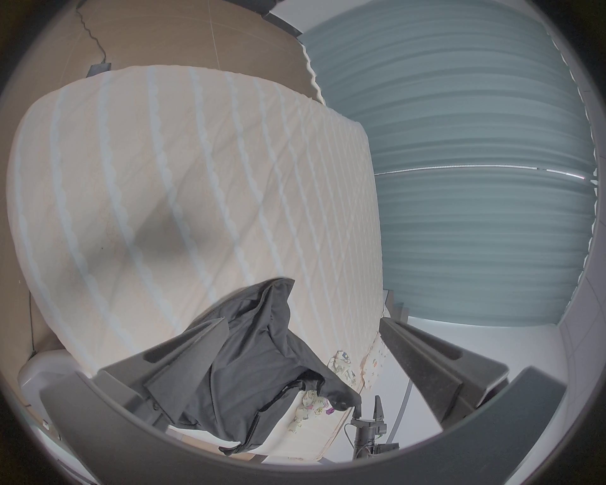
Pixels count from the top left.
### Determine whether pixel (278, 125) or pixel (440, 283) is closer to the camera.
pixel (278, 125)

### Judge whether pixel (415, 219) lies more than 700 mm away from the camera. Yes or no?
yes

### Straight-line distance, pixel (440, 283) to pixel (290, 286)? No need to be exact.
1775 mm

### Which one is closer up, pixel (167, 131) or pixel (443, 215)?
pixel (167, 131)

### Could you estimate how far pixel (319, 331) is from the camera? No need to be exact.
525 mm

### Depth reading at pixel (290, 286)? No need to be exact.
382 mm

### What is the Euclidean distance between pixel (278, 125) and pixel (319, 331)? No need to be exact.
632 mm

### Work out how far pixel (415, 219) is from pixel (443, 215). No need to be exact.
250 mm

